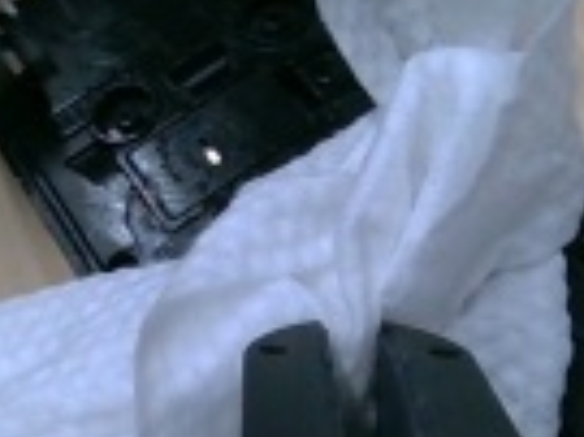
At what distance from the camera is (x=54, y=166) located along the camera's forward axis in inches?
6.60

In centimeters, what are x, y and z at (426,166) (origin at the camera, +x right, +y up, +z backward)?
(1.3, 0.5, -9.4)

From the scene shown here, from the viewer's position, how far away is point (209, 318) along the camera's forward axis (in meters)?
0.10

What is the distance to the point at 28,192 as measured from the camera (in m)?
0.17

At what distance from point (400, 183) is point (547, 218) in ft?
0.06

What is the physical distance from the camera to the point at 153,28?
0.18m

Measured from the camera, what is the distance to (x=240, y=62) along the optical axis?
174 mm

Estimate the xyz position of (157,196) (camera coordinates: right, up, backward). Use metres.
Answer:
(-0.023, 0.003, -0.164)

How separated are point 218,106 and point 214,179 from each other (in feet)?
0.05

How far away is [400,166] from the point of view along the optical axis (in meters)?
0.09

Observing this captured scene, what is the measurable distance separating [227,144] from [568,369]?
0.277ft

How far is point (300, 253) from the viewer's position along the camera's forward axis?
9.5 cm

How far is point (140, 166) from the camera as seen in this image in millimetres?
166

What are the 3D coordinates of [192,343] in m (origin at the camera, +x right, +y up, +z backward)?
(-0.010, -0.013, -0.095)

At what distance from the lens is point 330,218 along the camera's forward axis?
9.6 cm
